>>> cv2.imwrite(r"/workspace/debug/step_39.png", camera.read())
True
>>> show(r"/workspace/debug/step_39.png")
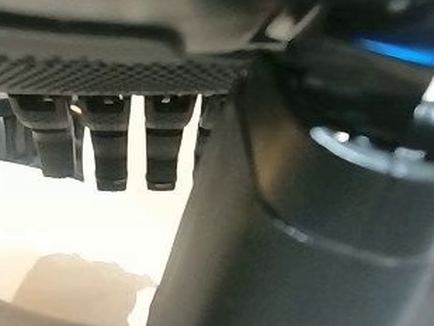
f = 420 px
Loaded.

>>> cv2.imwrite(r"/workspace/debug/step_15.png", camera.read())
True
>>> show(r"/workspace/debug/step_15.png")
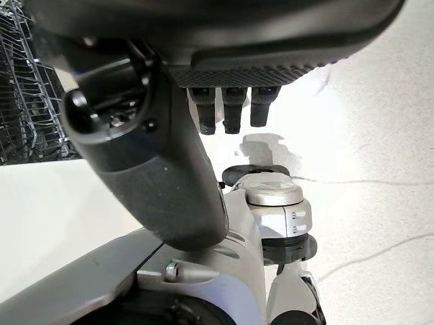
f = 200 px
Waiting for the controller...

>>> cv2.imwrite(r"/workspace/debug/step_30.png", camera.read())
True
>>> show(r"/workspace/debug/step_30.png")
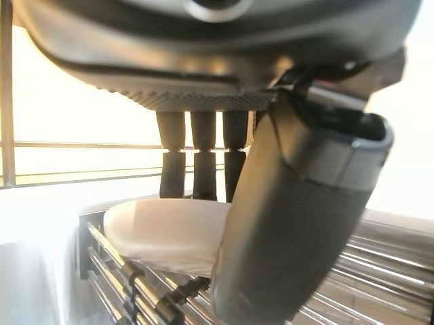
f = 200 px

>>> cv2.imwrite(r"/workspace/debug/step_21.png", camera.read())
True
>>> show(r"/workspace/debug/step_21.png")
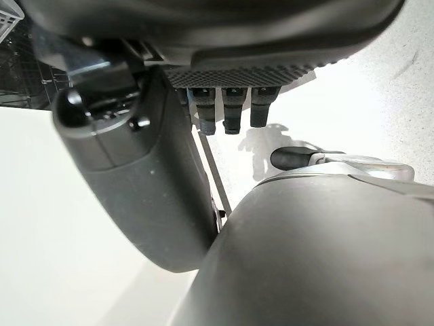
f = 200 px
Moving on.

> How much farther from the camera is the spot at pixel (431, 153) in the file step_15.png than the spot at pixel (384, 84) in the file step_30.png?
46.0 centimeters
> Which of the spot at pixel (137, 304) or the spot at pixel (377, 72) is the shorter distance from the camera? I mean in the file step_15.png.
the spot at pixel (137, 304)
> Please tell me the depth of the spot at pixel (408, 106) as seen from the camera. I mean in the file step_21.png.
48.3 centimeters
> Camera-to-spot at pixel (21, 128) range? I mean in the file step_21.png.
25.4 centimeters
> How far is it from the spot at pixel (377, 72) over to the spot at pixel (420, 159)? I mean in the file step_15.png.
24.7 centimeters
